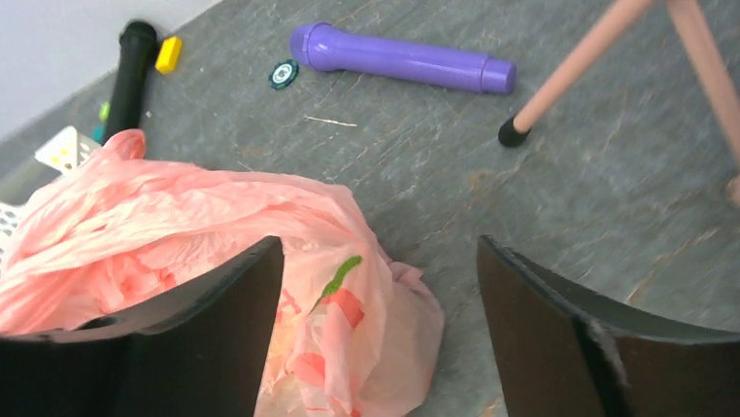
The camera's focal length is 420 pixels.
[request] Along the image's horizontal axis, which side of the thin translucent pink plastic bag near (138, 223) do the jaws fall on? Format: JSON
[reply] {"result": "right"}
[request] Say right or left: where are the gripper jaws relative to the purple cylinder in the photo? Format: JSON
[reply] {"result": "right"}
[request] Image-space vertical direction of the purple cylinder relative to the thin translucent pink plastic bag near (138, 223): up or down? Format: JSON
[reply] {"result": "up"}
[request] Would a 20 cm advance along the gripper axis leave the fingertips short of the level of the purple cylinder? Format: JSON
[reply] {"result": true}
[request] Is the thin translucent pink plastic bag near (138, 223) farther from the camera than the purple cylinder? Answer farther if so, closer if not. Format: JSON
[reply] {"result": "closer"}
